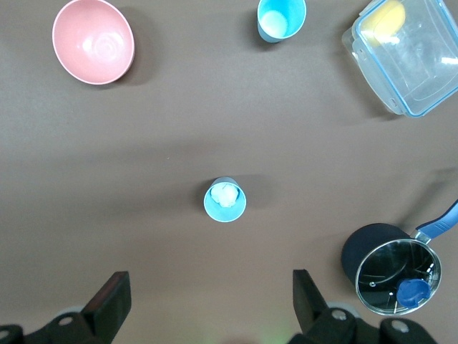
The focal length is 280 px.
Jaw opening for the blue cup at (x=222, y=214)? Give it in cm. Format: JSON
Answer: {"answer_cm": 8.3}
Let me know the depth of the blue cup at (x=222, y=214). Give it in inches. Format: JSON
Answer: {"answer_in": 21.4}
